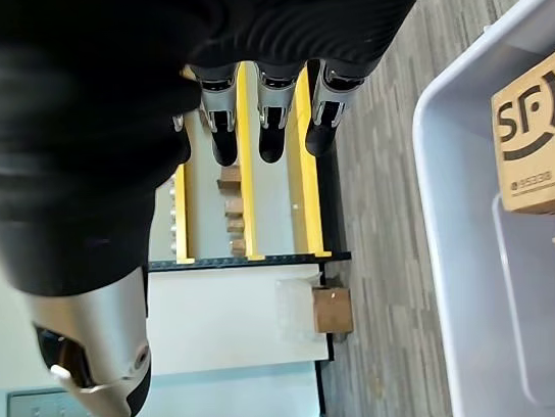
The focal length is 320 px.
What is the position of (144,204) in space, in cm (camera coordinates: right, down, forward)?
(-2.6, -0.1, 6.0)

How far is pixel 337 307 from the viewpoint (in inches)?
48.34

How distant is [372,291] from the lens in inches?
43.01

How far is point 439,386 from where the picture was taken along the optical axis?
0.90 metres

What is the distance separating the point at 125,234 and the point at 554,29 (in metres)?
0.33

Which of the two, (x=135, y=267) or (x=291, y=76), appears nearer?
(x=135, y=267)

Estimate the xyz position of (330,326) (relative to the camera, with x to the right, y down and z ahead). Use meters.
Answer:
(0.199, 0.451, 1.234)

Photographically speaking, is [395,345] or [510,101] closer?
[510,101]

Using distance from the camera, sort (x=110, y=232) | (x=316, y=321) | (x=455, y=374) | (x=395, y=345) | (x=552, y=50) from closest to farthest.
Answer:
(x=110, y=232)
(x=552, y=50)
(x=455, y=374)
(x=395, y=345)
(x=316, y=321)

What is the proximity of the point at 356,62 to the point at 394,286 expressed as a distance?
1013mm

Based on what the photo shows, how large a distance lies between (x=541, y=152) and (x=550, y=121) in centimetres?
2.4

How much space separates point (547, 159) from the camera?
0.850ft

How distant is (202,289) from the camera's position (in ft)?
4.86

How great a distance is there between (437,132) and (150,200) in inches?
13.66

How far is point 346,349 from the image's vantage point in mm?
1279

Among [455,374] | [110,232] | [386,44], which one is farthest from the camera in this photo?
[455,374]

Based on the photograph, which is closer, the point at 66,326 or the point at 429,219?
the point at 66,326

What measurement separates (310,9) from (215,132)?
0.10 m

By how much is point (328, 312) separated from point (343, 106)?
1.19 metres

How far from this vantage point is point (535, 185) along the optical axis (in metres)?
0.27

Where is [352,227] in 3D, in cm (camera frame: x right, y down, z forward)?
(27.8, 7.1, 121.1)

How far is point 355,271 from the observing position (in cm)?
118.9

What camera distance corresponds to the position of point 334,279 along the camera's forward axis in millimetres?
1375
